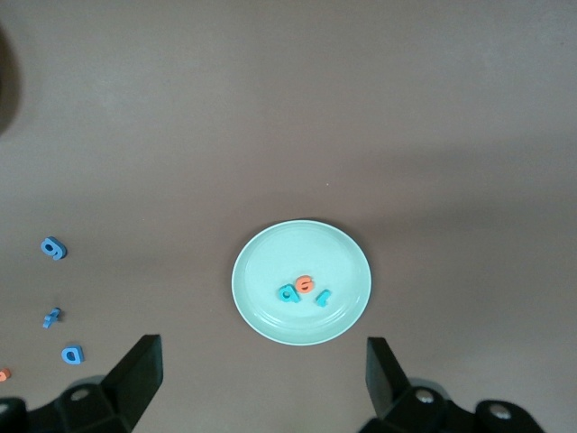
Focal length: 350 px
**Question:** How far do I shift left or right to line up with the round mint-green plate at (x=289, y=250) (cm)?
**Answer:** right: 1.3

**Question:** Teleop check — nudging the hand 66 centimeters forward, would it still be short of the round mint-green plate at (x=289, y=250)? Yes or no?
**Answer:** No

